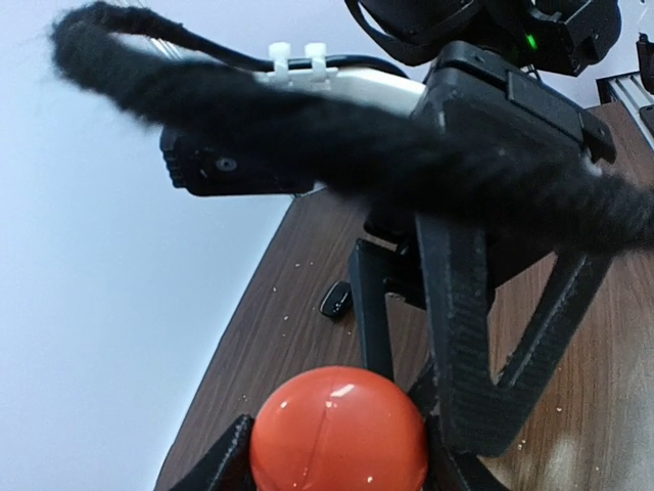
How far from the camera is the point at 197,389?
0.544 m

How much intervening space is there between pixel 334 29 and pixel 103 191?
1.610ft

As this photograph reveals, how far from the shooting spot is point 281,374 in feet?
1.463

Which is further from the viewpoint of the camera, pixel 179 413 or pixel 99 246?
pixel 179 413

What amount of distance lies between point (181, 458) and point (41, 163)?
1.755ft

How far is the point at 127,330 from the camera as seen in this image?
1.629 ft

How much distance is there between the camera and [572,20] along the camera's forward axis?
10.8 centimetres

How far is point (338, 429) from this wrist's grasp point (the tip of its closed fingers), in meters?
0.017

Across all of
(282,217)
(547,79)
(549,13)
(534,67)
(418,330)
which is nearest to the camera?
(549,13)

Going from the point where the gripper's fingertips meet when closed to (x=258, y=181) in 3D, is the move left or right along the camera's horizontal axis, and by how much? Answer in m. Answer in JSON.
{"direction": "left", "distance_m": 0.029}

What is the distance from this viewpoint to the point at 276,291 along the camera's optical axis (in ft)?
1.943

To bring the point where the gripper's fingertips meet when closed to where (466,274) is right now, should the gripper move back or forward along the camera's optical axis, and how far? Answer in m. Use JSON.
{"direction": "back", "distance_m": 0.026}

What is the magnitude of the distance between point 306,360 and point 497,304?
250 millimetres

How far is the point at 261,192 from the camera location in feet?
0.413

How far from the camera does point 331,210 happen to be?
2.169 feet

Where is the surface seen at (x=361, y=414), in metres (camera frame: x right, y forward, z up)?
(0.006, 0.081, -0.040)

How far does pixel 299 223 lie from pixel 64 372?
52.6 centimetres

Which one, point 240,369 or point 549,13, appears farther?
point 240,369

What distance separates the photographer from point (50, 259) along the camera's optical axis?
0.414 m

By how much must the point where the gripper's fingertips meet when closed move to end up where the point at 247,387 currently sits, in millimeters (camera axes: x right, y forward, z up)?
(-130, 377, -140)

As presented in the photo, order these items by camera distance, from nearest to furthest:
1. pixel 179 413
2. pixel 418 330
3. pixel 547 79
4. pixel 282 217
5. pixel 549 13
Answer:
pixel 549 13, pixel 418 330, pixel 547 79, pixel 179 413, pixel 282 217

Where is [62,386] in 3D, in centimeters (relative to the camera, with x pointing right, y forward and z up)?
(-42.3, 39.1, -20.2)

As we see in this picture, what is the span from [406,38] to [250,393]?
46.4cm

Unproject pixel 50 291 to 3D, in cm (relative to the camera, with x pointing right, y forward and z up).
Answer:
(-44.4, 40.7, -5.5)

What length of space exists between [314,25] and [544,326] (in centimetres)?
62.1

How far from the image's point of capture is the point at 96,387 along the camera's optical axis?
433 millimetres

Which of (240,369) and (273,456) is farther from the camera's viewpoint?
(240,369)
